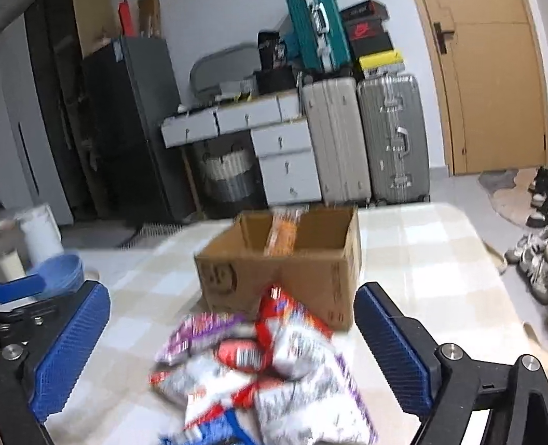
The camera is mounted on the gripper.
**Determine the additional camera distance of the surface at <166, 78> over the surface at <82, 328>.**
Roughly 210.9 centimeters

